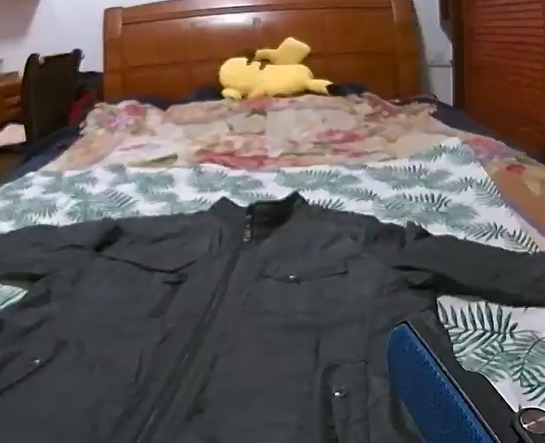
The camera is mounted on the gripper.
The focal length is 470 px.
[INFO] farther of pixel (238,379) and pixel (174,261): pixel (174,261)
[INFO] spatial distance pixel (415,50) to pixel (495,221): 5.1 ft
[INFO] range to pixel (395,66): 6.7 ft
[INFO] closer to viewer pixel (495,221) vs pixel (244,50): pixel (495,221)
